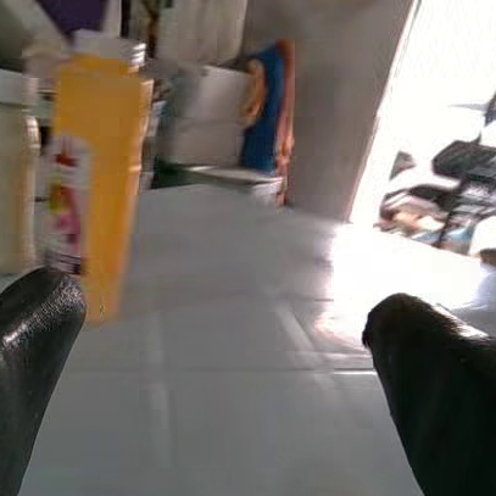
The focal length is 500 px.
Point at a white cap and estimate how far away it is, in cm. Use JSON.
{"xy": [3, 85], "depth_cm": 34.1}
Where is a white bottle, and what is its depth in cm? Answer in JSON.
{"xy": [3, 134], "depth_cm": 34.3}
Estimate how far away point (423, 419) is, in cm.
8.2
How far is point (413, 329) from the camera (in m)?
0.090
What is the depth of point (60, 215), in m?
0.302
